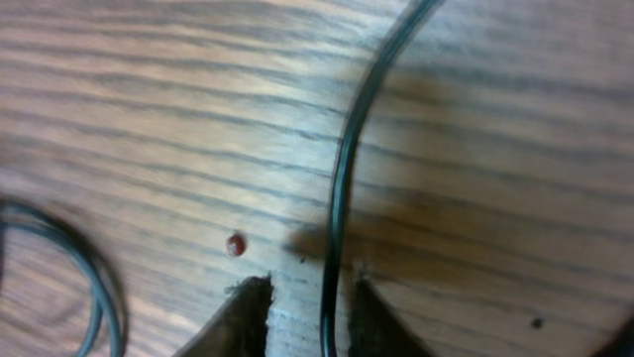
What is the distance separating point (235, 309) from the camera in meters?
0.07

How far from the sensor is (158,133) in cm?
11.4

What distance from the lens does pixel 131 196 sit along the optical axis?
4.80 inches

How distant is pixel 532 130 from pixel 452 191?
27 mm

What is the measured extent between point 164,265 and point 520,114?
13.1 cm

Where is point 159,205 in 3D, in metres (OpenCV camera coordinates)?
(-0.058, 0.011, 0.120)

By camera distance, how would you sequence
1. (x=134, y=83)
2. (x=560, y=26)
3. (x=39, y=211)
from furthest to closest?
1. (x=39, y=211)
2. (x=134, y=83)
3. (x=560, y=26)

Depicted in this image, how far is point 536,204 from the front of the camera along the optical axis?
0.09 metres

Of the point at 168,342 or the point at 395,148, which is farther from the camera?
the point at 168,342

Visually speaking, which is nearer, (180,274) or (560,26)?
(560,26)

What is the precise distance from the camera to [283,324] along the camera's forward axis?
11.7cm

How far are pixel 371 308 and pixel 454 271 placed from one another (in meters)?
0.04

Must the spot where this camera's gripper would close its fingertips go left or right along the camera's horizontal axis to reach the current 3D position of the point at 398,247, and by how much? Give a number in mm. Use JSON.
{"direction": "right", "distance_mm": 27}

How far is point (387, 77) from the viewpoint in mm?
93

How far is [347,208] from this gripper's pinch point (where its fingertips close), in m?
0.03

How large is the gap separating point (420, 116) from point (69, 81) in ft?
0.41

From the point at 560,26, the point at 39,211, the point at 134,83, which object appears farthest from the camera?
the point at 39,211

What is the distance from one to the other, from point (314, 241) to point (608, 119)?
0.291ft

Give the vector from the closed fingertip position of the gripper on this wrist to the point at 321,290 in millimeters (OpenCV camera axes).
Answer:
(3, 4, 16)

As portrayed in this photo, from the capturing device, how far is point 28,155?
0.13 m

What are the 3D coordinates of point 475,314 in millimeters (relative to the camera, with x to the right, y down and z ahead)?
(51, 44, 101)

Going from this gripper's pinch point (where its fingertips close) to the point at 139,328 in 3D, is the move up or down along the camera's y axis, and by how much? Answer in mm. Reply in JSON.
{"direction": "down", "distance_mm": 29}

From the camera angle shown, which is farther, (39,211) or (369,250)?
(39,211)

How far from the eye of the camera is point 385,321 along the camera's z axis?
6.9cm

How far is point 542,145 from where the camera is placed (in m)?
0.09

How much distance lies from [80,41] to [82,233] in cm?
7.5

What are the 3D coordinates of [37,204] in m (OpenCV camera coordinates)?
(-0.116, 0.012, 0.133)
